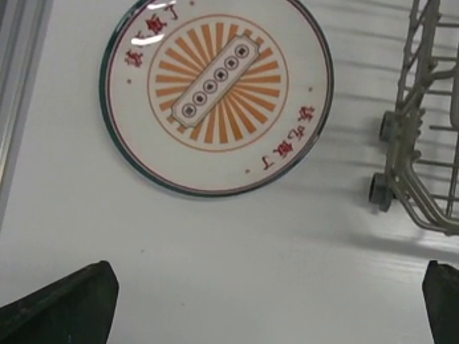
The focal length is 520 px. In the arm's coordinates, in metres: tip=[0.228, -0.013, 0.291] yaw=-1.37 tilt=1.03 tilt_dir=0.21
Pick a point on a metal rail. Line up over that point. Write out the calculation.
Metal rail: pixel (9, 102)
Spot straight below the gripper: (285, 283)
Error right in the picture: about -0.249 m
Error up in the picture: about 0.162 m
Picture right, in the arm's axes = (cos(yaw), sin(yaw)) = (cos(-1.37), sin(-1.37)) = (0.199, -0.980)
Picture up, in the arm's axes = (-sin(yaw), cos(yaw)) = (0.980, 0.199)
Move = error right * picture right + error up * picture up = -0.249 * (0.199, -0.980) + 0.162 * (0.980, 0.199) = (0.109, 0.276) m
Goal = tip + move = (0.228, -0.013) + (0.109, 0.276) = (0.337, 0.263) m
Length of the move = sqrt(0.109^2 + 0.276^2) = 0.297 m
Lined up before moving (within 0.02 m)? 0.297 >= 0.02, so no
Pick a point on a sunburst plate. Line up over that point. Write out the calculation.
Sunburst plate: pixel (216, 84)
Spot straight below the gripper: (285, 283)
Error right in the picture: about -0.059 m
Error up in the picture: about 0.171 m
Picture right, in the arm's axes = (cos(yaw), sin(yaw)) = (cos(-1.37), sin(-1.37)) = (0.199, -0.980)
Picture up, in the arm's axes = (-sin(yaw), cos(yaw)) = (0.980, 0.199)
Move = error right * picture right + error up * picture up = -0.059 * (0.199, -0.980) + 0.171 * (0.980, 0.199) = (0.156, 0.092) m
Goal = tip + move = (0.228, -0.013) + (0.156, 0.092) = (0.384, 0.079) m
Length of the move = sqrt(0.156^2 + 0.092^2) = 0.181 m
Lined up before moving (within 0.02 m)? 0.181 >= 0.02, so no
